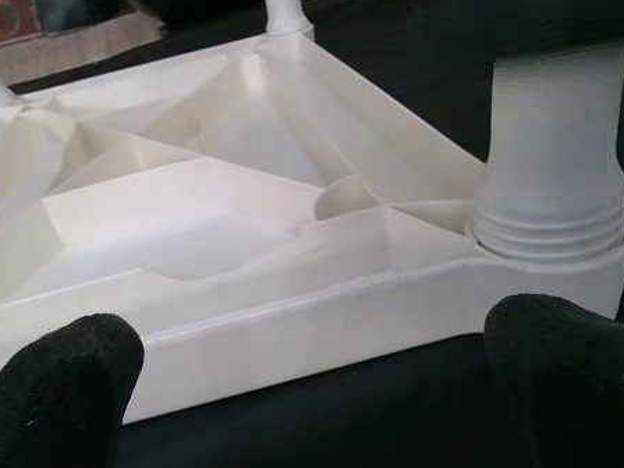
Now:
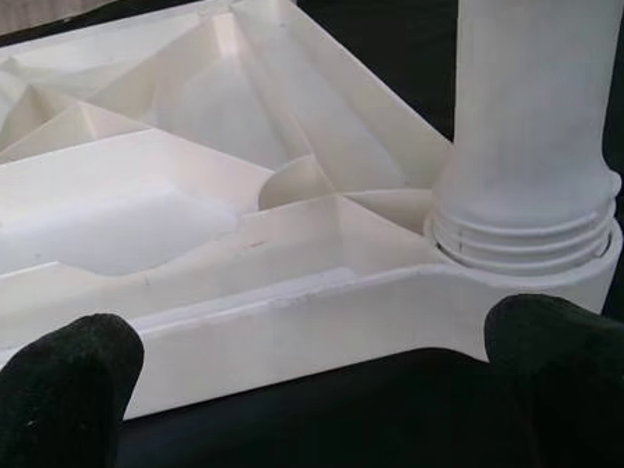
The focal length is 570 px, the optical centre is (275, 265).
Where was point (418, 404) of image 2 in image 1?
[457, 406]
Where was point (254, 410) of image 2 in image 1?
[306, 408]
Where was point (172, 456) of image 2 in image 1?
[230, 451]
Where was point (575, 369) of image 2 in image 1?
on the gripper
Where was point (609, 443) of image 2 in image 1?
on the gripper
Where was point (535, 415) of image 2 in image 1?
on the gripper
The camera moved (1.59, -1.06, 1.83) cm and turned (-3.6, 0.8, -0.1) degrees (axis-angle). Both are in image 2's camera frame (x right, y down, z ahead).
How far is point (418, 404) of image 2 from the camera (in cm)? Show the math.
Same point in image 1: (457, 406)
Lens distortion: small
Corrected for the turn = (457, 406) rotated by (3.6, -0.8, 0.1) degrees = (446, 368)
Disparity in y = 368 - 404 = -36 px
Pixels from centre = 368 - 265 = 103 px
Depth = (focal length × move down - pixels from centre × move ahead) / disparity = (570 × (-1.06) - 103 × 1.83) / (-36) = (-604.2 - 188.49) / (-36) = -792.69 / (-36) = 22.0 cm
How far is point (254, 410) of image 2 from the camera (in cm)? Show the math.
Same point in image 1: (306, 408)
Lens distortion: small
Corrected for the turn = (306, 408) rotated by (3.6, -0.8, 0.1) degrees = (297, 370)
Disparity in x = 297 - 254 = 43 px
Pixels from centre = 297 - 275 = 22 px
Depth = (focal length × move right - pixels from centre × move ahead) / disparity = (570 × 1.59 - 22 × 1.83) / 43 = (906.3 - 40.26) / 43 = 866.04 / 43 = 20.1 cm
